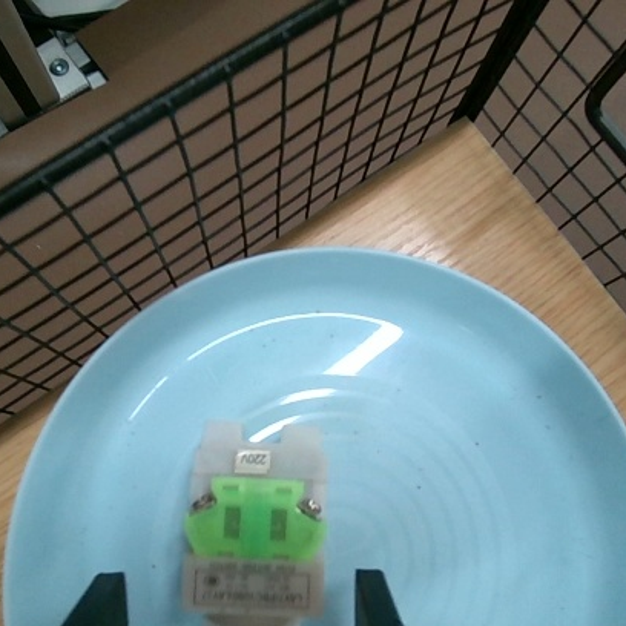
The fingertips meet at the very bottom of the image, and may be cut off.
remaining TCP advance to the pale blue plate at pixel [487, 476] (centimeters):
3.4
L/R offset from the fingertips to the pale blue plate (centimeters; use signs: + is right):
7.9
wrist cam up-down from the gripper axis to the pale blue plate (centimeters; use signs: + is down):
-2.6
